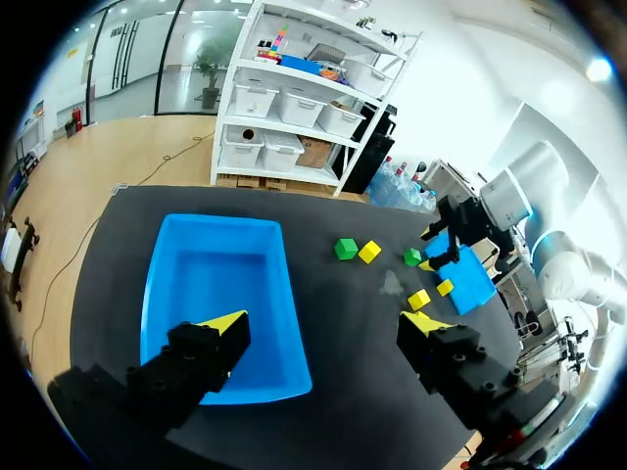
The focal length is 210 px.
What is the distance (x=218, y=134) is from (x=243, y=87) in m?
0.366

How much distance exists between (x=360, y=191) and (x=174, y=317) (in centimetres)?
204.8

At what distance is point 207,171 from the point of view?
4.751ft

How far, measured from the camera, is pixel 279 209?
0.422m

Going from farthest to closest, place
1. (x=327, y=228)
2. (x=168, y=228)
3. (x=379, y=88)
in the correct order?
(x=379, y=88) > (x=327, y=228) > (x=168, y=228)

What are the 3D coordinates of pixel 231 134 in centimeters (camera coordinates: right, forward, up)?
(-63.4, 119.8, 72.8)

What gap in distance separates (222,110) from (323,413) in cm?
147.7

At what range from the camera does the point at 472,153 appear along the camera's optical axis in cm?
241.6

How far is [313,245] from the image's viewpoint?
0.393 metres

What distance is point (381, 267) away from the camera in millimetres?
427

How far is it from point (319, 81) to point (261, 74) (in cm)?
58.1

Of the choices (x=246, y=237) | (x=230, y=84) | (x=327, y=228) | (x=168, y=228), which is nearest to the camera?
(x=168, y=228)

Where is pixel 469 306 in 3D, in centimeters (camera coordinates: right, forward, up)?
(36.3, 39.6, -16.7)

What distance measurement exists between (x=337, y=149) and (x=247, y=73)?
3.654ft

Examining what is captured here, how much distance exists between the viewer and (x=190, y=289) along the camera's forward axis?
9.39 inches

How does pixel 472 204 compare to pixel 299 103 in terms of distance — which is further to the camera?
pixel 299 103

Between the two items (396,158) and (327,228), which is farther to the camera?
(396,158)

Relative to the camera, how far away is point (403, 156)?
2.290m

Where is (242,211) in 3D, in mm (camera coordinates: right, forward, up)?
(-157, 377, 55)

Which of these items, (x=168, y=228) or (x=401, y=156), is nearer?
(x=168, y=228)

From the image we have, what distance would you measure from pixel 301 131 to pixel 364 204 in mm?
1022

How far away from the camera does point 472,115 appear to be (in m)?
1.920

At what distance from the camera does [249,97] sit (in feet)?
3.406
